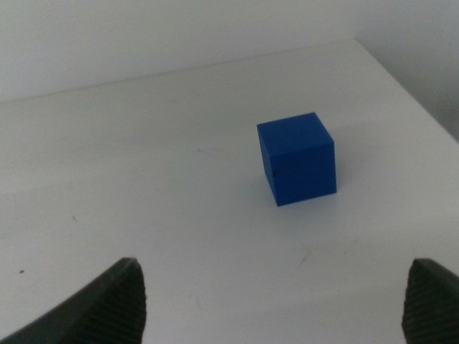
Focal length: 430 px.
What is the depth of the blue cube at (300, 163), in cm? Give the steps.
True span ≈ 6.8 cm
Opposite edges: (290, 118), (308, 198)
Span in the image = √((308 − 290)² + (198 − 118)²) = 82 px
Distance from the camera = focal length × true span / span in the image = 430 × 6.8 / 82 = 35.7 cm
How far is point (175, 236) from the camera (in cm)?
33.9
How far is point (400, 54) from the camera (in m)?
0.644
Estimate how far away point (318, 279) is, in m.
0.283
